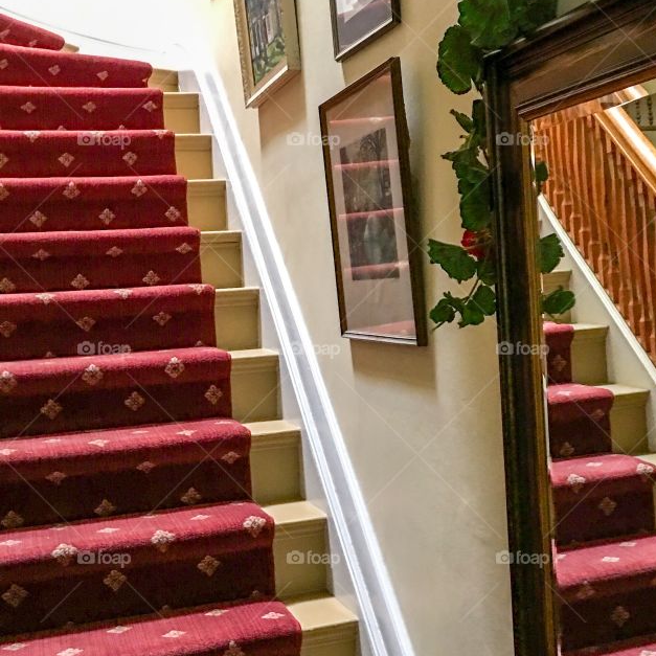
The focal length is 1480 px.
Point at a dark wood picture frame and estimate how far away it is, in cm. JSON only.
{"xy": [406, 198], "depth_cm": 261.7}
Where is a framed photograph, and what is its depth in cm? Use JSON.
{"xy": [374, 211], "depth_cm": 279.4}
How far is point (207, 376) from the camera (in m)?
3.64
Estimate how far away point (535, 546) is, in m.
2.13
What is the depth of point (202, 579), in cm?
312.7
